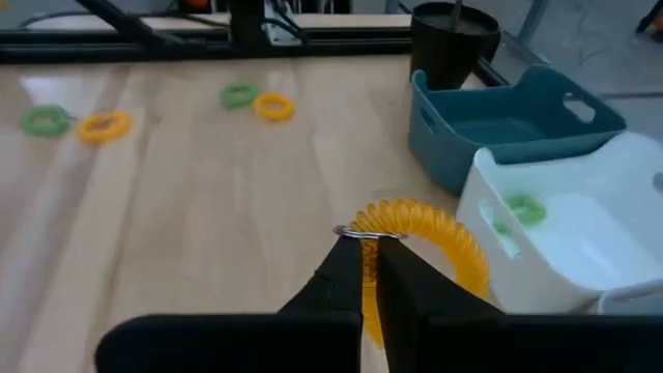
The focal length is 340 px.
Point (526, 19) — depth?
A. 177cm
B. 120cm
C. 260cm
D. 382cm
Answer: C. 260cm
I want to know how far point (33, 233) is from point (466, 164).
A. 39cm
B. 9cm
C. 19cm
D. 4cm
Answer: A. 39cm
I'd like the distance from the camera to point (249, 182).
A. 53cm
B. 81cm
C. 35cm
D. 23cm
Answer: C. 35cm
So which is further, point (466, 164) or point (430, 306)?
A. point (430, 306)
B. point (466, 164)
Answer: B. point (466, 164)
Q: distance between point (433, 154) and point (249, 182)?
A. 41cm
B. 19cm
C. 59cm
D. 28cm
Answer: B. 19cm
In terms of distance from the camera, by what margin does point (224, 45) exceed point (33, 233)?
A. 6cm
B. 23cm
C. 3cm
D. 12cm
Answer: B. 23cm
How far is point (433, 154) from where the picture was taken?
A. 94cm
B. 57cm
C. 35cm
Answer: C. 35cm
